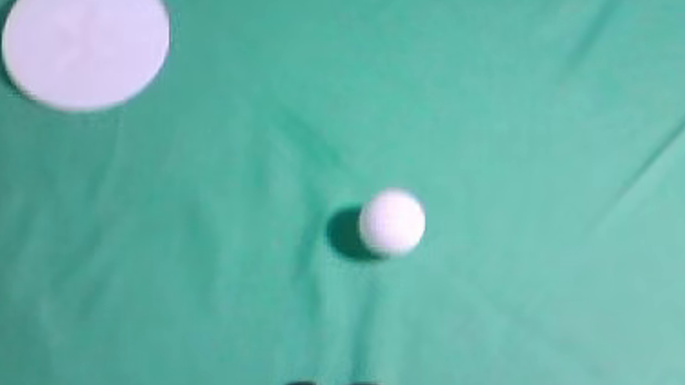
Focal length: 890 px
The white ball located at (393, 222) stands 3.6 centimeters high.
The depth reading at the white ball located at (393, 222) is 54.5 centimeters.
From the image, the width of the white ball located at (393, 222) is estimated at 3.9 centimeters.
